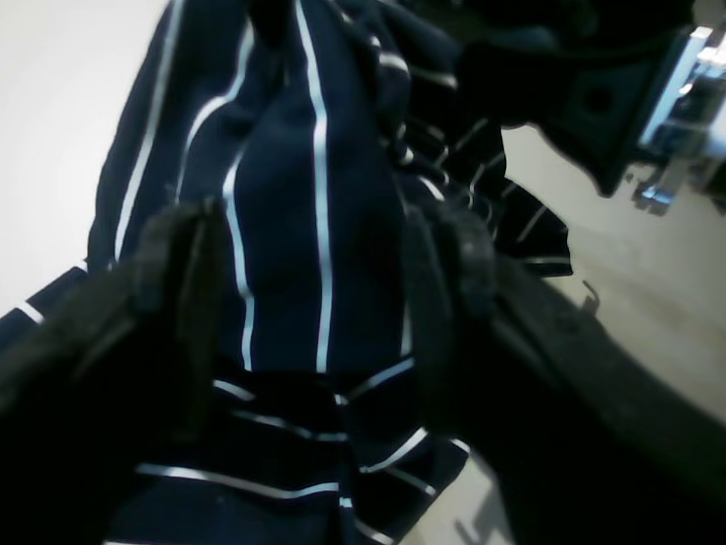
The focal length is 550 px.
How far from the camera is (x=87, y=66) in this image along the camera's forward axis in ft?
0.853

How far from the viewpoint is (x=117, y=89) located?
0.262 meters

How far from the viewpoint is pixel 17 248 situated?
0.674 feet

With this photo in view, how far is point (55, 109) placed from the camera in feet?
0.791

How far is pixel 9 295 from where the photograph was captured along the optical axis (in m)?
0.196

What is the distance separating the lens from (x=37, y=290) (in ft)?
0.660
